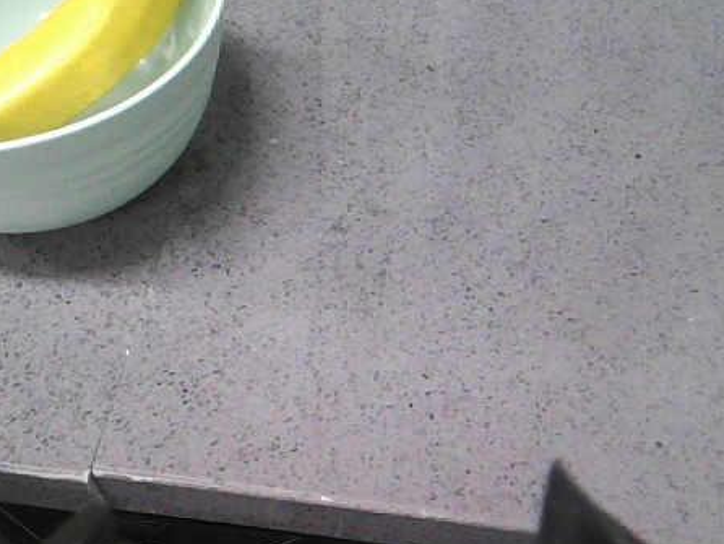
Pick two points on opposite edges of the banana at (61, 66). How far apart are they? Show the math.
Real size ≈ 4.1 cm
Edge pixels: (31, 31), (93, 103)
Size in the image = √((93 − 31)² + (103 − 31)²) = 95 px
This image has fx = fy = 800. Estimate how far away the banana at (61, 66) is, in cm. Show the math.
Distance from the camera = focal length × real size ÷ size in the image = 800 × 4.1 ÷ 95 = 34.5 cm
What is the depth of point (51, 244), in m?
0.38
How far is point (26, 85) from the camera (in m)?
0.36
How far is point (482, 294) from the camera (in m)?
0.37
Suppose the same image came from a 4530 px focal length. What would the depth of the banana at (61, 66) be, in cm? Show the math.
Distance from the camera = focal length × real size ÷ size in the image = 4530 × 4.1 ÷ 95 = 195.5 cm
